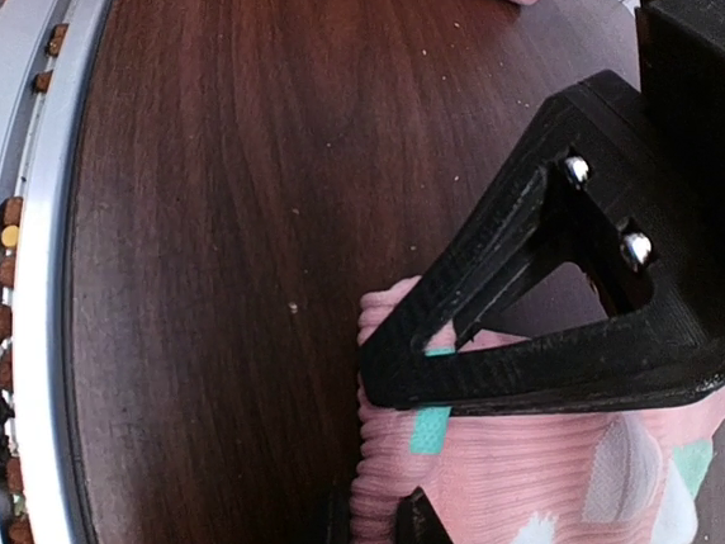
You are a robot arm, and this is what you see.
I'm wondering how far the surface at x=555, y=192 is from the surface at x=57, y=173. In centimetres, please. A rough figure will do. 12 cm
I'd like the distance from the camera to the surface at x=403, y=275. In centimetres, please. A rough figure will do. 13 cm
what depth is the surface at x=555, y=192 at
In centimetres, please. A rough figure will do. 9 cm
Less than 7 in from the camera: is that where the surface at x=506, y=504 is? Yes
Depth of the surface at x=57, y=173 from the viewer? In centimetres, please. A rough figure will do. 9 cm
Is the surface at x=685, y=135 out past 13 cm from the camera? No
